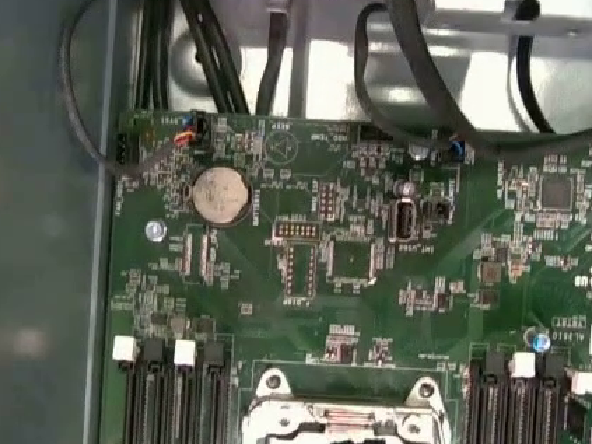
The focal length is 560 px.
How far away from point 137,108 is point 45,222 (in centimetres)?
6.3

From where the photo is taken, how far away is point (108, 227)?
0.21 metres

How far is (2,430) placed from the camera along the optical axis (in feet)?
0.48

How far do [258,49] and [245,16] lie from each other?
0.048ft

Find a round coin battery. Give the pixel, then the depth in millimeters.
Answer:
[217, 193], 200 millimeters

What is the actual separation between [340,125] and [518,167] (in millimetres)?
68

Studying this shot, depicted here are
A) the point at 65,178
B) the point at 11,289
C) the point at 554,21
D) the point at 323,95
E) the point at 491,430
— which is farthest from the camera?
the point at 323,95

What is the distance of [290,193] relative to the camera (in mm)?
205

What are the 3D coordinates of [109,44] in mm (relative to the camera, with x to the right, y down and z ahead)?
(-67, -64, 203)

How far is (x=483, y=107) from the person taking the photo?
0.22 metres

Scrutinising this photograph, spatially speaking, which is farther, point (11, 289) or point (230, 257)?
point (230, 257)

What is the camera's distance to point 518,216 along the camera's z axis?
0.20 meters

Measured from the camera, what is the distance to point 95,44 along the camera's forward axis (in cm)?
19.2

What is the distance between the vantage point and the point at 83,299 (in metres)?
0.19

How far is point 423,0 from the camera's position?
128 mm

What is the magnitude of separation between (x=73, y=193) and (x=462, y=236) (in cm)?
13.5

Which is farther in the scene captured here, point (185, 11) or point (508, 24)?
point (185, 11)

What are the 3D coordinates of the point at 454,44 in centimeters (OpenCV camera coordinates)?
(6.3, -7.0, 21.8)
